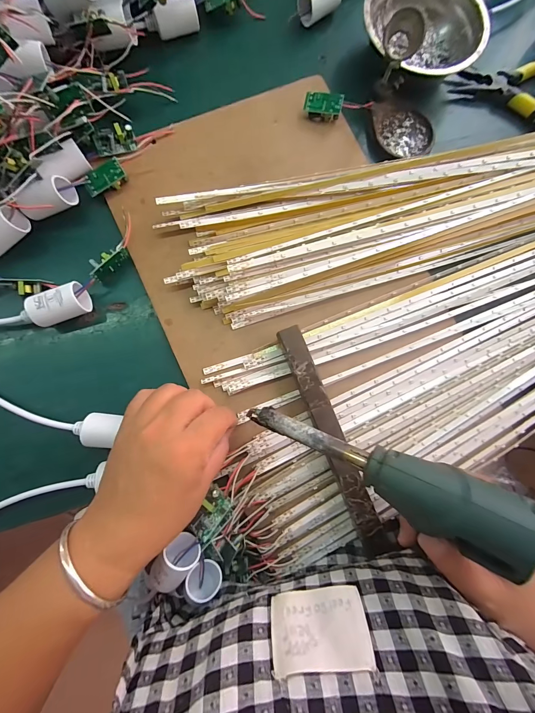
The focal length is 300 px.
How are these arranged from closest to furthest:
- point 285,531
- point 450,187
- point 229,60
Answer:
point 285,531
point 450,187
point 229,60

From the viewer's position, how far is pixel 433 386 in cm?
28.9

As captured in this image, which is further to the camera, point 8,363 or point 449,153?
point 449,153

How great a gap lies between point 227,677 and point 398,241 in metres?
0.35

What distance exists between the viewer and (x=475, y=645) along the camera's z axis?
16.0cm

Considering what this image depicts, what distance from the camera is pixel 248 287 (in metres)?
0.27

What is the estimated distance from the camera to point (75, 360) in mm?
274

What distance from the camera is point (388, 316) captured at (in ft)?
0.97

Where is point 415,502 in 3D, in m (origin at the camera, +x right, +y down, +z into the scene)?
(0.085, 0.084, 0.172)

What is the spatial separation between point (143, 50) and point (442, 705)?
565mm

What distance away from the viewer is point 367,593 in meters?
0.20

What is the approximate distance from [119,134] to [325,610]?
1.403 ft

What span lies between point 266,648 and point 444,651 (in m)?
0.10

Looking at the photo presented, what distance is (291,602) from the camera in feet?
0.64

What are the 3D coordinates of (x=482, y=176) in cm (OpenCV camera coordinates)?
(21.7, -18.2, 30.3)

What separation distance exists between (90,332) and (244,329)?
0.14 m

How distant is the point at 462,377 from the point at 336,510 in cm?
17.4

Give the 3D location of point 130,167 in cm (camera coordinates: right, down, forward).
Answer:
(-13.6, -18.8, 29.9)

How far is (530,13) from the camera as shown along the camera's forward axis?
362mm

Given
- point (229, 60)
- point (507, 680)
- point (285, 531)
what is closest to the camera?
point (507, 680)

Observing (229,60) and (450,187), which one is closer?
(450,187)

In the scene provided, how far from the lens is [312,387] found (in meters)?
0.26

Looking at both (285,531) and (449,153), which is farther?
(449,153)
